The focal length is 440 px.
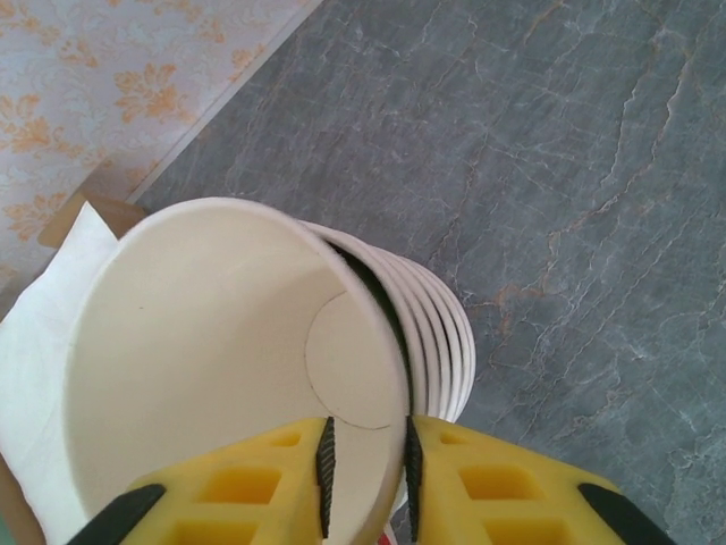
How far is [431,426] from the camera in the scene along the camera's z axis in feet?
0.271

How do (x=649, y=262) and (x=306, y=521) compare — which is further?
(x=649, y=262)

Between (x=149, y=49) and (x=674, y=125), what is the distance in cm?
35.2

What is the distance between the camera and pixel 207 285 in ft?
0.435

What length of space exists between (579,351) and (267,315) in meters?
0.192

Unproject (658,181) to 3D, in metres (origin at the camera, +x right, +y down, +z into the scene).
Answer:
(0.169, -0.051, 0.255)

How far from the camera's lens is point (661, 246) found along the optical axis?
251mm

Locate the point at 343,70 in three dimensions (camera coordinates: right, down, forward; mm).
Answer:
(-18, -148, 331)

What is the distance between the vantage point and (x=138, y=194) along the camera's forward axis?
1.287ft

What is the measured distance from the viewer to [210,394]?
5.69 inches

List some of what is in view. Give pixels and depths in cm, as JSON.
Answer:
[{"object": "top cup", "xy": [205, 363], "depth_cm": 14.3}]

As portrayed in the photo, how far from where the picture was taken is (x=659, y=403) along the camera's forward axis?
0.802 ft

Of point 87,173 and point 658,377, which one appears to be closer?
point 658,377

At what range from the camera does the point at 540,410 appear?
26.4 centimetres

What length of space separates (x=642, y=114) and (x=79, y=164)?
1.346 feet

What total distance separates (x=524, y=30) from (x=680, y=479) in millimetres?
284

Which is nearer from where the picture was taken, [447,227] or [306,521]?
[306,521]

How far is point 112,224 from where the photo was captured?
0.337 metres
